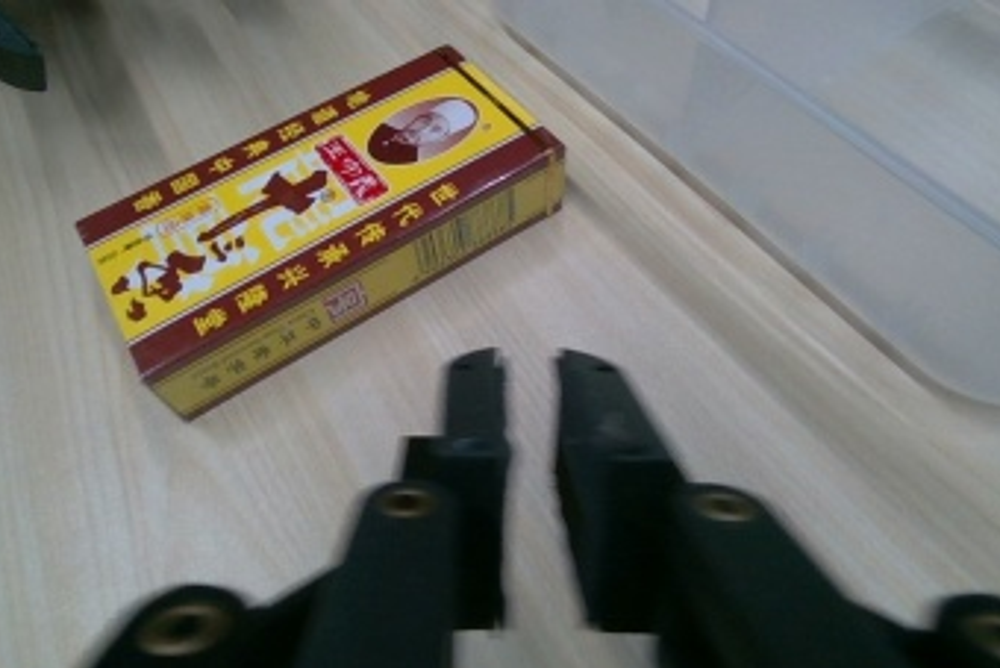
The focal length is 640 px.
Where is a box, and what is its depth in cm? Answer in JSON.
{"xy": [310, 222], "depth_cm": 16.3}
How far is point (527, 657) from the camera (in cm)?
13.1
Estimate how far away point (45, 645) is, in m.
0.140
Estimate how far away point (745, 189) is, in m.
0.167
